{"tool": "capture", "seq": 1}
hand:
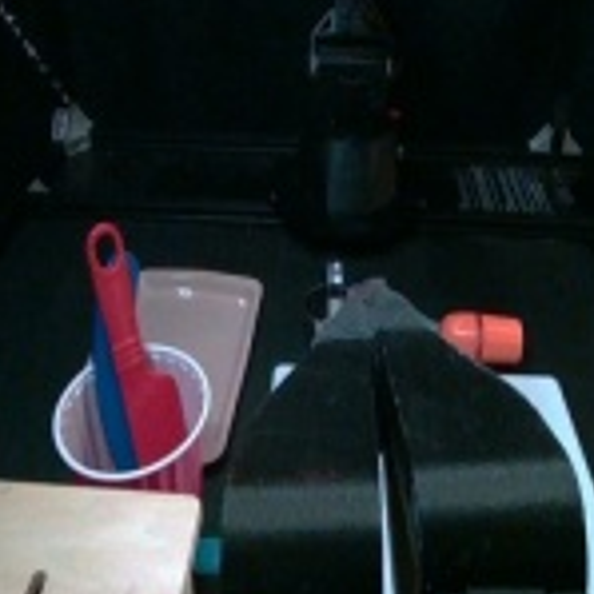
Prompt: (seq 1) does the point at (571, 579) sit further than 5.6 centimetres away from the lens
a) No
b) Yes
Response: b

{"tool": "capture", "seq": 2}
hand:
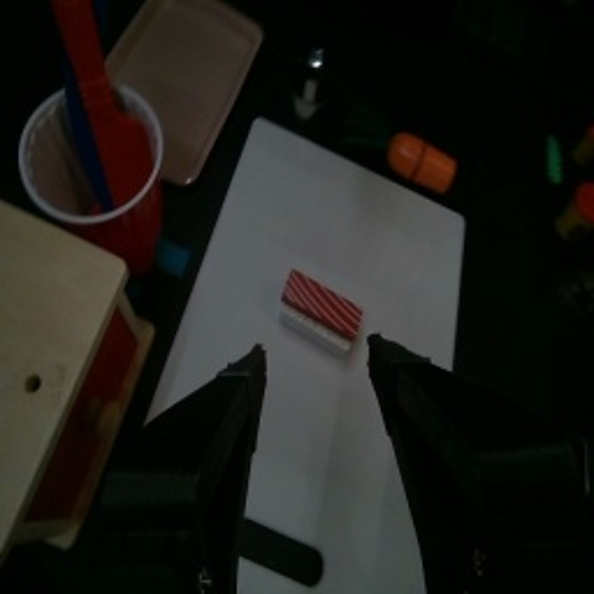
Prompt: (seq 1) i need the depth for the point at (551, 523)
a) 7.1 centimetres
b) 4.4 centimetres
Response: a

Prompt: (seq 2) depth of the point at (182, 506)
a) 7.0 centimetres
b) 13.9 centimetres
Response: a

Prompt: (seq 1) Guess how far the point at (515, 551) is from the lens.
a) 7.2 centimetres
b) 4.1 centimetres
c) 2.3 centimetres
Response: a

